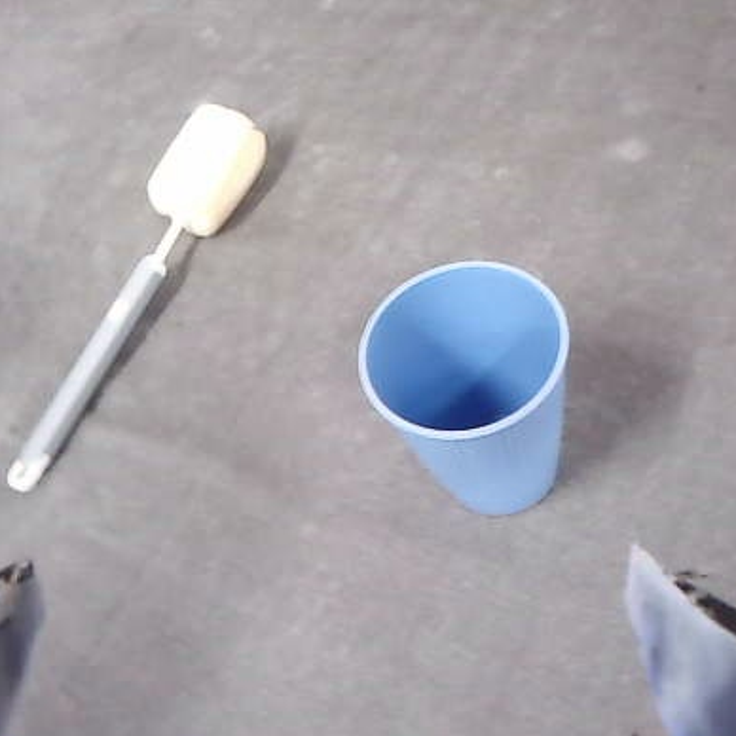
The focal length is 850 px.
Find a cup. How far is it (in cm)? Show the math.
Position in the image: (465, 346)
Endpoints: (453, 493), (470, 262)
Apparent size = √((470 − 453)² + (493 − 262)²) = 232 px
Physical size ≈ 10.3 cm
Distance from the camera = focal length × physical size ÷ apparent size = 850 × 10.3 ÷ 232 = 37.7 cm
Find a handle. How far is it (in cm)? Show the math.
Position in the image: (82, 384)
Endpoints: (17, 488), (157, 258)
Apparent size = √((157 − 17)² + (488 − 258)²) = 269 px
Physical size ≈ 16.6 cm
Distance from the camera = focal length × physical size ÷ apparent size = 850 × 16.6 ÷ 269 = 52.5 cm
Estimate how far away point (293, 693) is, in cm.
39.6
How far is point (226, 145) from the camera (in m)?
0.524
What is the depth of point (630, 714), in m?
0.350
